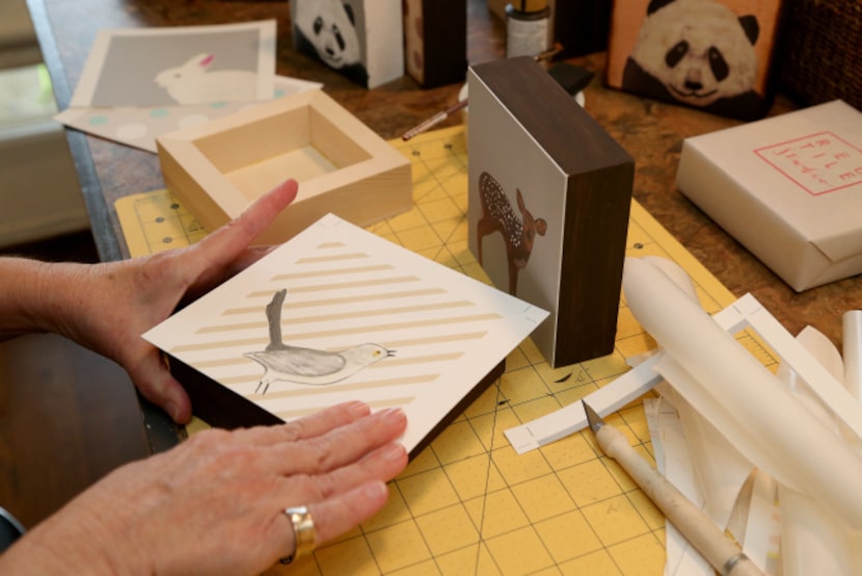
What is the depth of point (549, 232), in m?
0.800
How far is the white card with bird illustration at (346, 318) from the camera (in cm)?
80.1
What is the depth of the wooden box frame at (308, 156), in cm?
106.8
